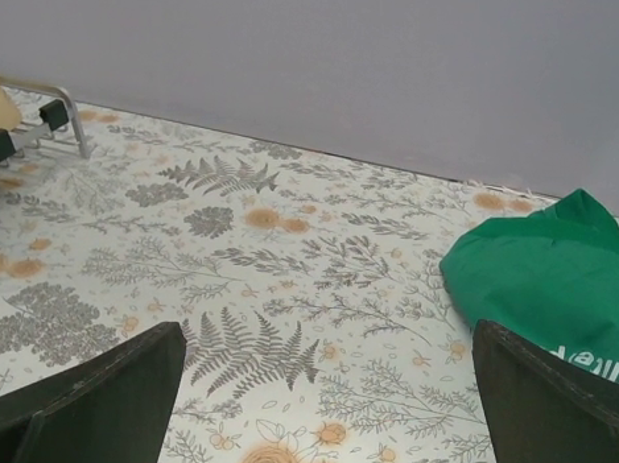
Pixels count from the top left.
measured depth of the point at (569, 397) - 8.5 centimetres
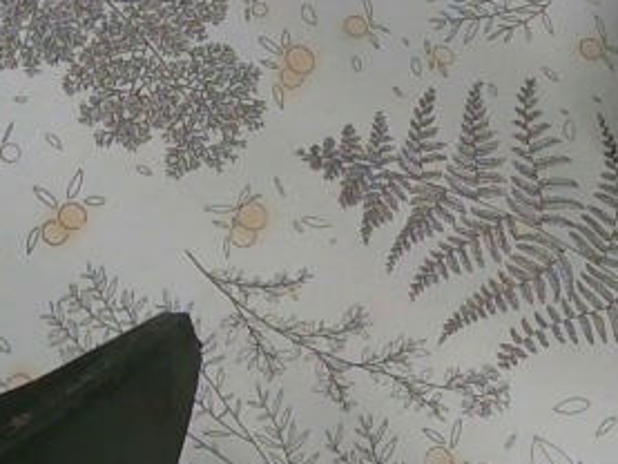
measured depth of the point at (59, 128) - 31.9 centimetres
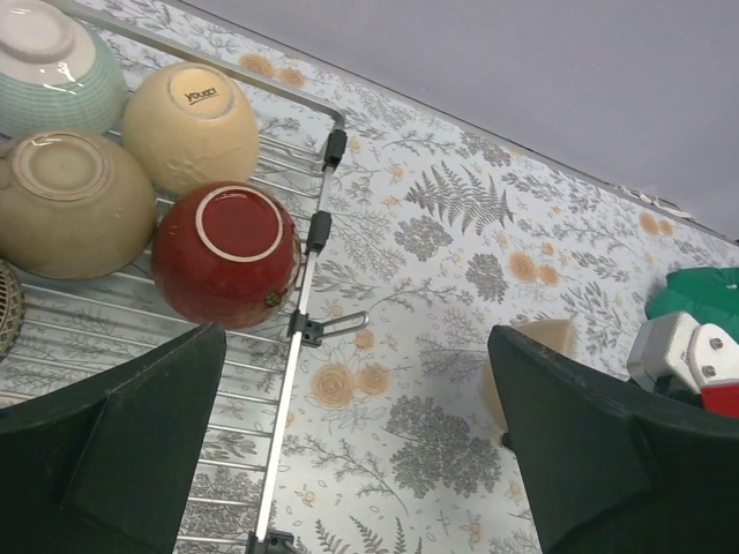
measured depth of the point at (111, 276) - 36.7 centimetres
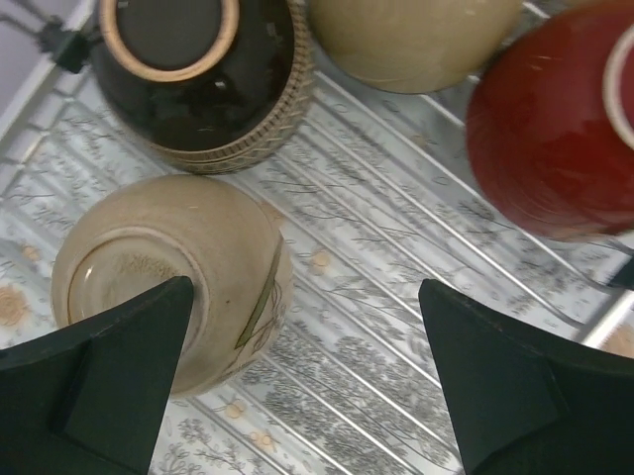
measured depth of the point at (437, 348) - 13.2 centimetres
